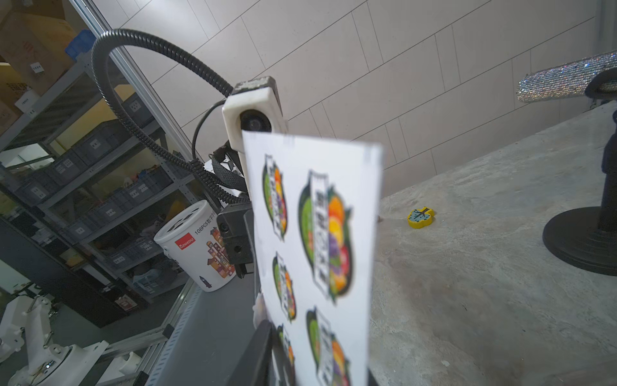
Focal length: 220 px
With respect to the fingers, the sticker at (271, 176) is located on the left.
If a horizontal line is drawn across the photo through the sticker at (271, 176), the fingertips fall below it.
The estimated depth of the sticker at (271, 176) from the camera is 7.2 cm.
